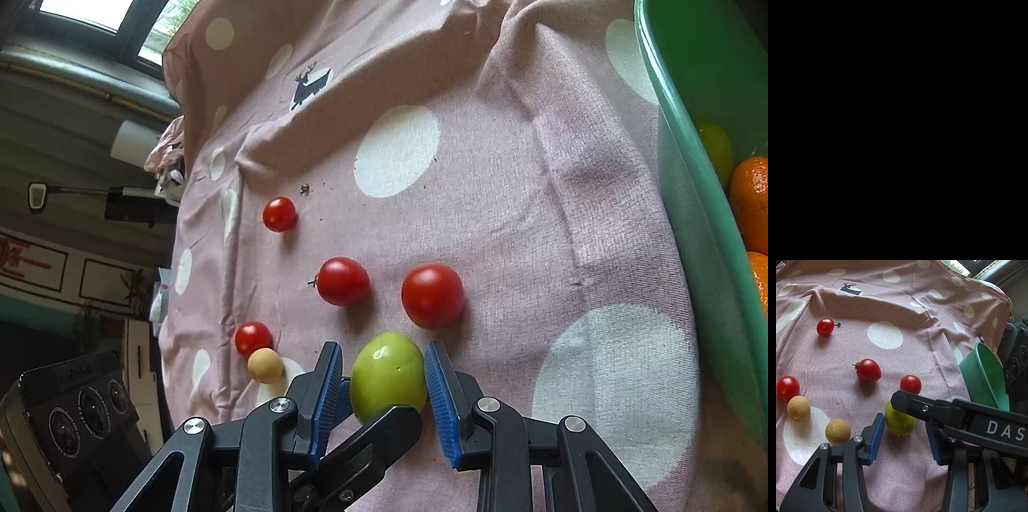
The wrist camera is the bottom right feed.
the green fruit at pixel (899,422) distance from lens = 10.7 centimeters
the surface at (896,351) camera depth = 18.4 centimeters
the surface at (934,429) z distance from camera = 8.7 centimeters
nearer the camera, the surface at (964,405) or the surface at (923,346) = the surface at (964,405)
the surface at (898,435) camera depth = 11.2 centimeters
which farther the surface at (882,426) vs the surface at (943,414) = the surface at (882,426)
